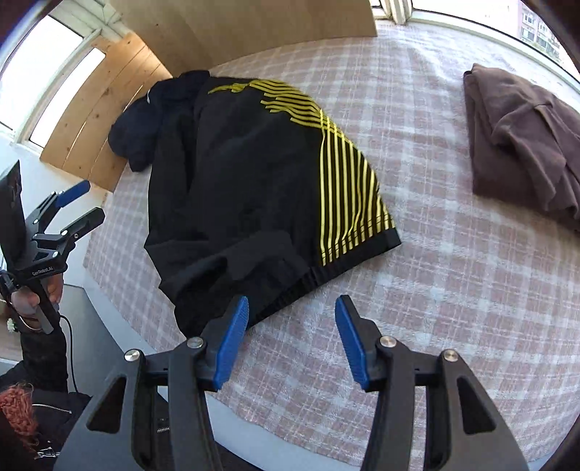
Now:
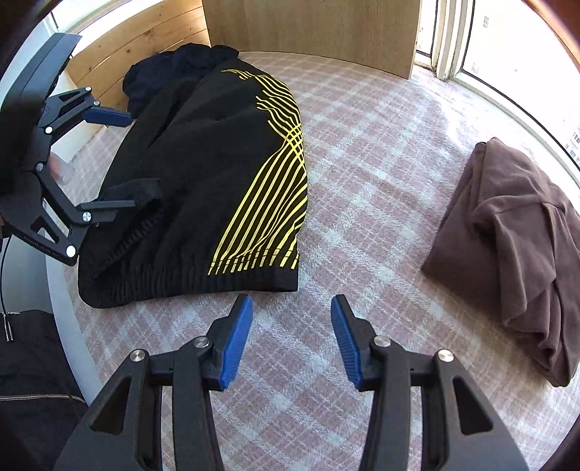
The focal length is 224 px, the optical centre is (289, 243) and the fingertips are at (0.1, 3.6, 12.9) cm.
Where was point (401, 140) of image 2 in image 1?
[406, 94]
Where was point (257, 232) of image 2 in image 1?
[347, 212]
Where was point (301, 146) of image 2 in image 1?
[338, 129]
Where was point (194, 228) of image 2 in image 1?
[291, 233]
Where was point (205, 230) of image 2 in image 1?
[300, 231]
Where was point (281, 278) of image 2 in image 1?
[390, 238]
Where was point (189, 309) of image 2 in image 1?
[313, 304]
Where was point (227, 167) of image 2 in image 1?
[282, 172]
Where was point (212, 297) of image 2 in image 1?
[332, 282]
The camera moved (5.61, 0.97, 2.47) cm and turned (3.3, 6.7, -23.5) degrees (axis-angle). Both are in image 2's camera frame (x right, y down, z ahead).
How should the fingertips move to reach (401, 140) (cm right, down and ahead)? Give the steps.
In image 1: (406, 94)
Lens distortion: too large to triangulate
Depth ≈ 20.2 cm
Right of the camera ≈ 12.1 cm
Down from the camera ≈ -11.2 cm
Offset = (right, down, depth) - fingertips = (12.1, -11.2, 20.2) - (0.1, 3.6, 12.9) = (12.0, -14.8, 7.3) cm
If I closed now, would that point be between the fingertips? no
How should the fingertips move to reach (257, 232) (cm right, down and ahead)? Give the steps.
In image 1: (347, 212)
Lens distortion: small
Corrected for the turn = (347, 212) rotated by (-3.3, -6.7, 23.5) degrees = (325, 245)
Parallax in x = 325 - 257 = 68 px
Pixels from centre = 325 - 289 = 36 px
Depth = (focal length · move right - pixels from centre · move ahead) / parallax = (224 · 5.61 - 36 · 2.47) / 68 = (1256.64 - 88.92) / 68 = 1167.72 / 68 = 17.2 cm
Right of the camera = (x - centre x) · depth / focal length = (257 - 289) · 17.2 / 224 = -2.5 cm
Down from the camera = (y - centre y) · depth / focal length = (232 - 243) · 17.2 / 224 = -0.8 cm
Offset = (right, down, depth) - fingertips = (-2.5, -0.8, 17.2) - (0.1, 3.6, 12.9) = (-2.6, -4.4, 4.3) cm
If I closed now, would that point be between the fingertips? no
